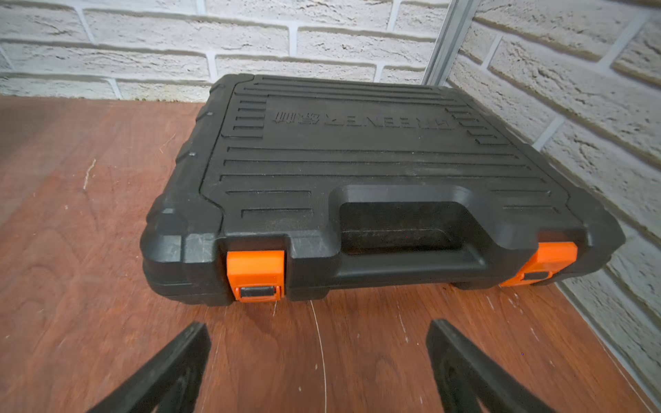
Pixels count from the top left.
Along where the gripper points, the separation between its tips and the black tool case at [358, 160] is 132 mm.
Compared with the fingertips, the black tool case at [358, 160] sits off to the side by 32 mm right.
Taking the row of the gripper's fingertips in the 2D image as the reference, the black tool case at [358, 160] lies above it.
